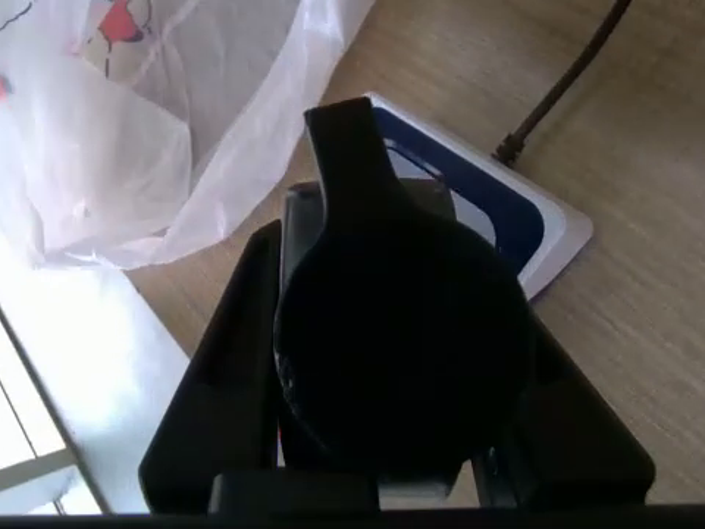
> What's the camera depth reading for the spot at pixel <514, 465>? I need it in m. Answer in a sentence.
It's 0.075 m away.
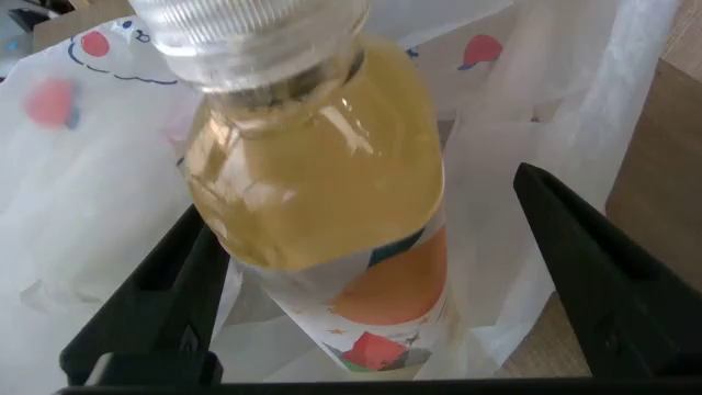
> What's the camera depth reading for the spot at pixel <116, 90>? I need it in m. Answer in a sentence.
It's 0.181 m away.
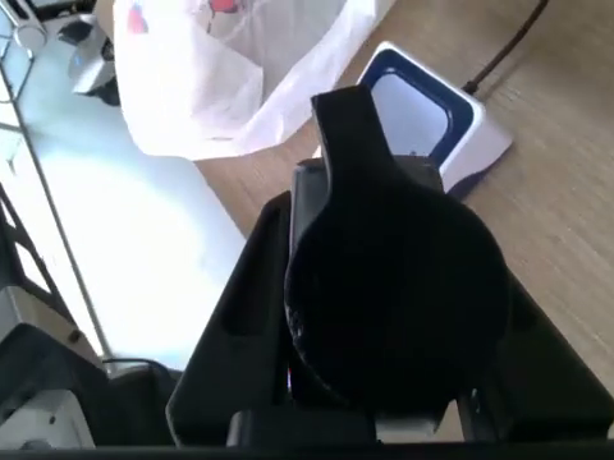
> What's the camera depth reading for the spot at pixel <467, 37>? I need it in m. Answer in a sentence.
It's 0.308 m away.
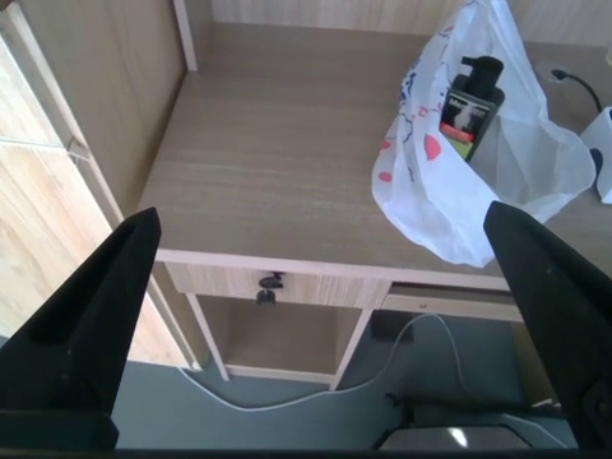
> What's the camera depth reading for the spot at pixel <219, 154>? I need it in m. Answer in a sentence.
It's 0.553 m away.
